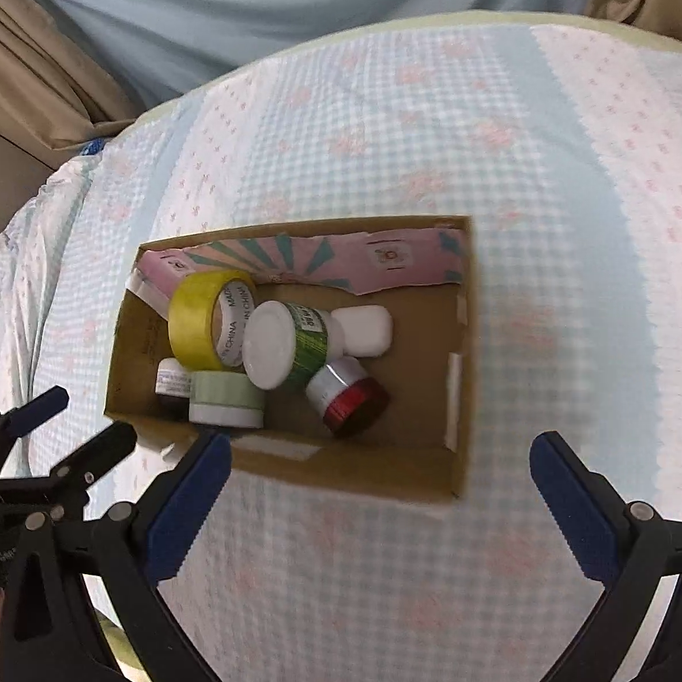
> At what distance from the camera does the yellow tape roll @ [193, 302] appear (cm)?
25.8
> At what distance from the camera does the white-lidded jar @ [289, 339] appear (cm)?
24.8
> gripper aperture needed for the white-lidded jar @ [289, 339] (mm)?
79
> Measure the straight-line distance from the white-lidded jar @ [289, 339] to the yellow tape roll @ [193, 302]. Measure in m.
0.091
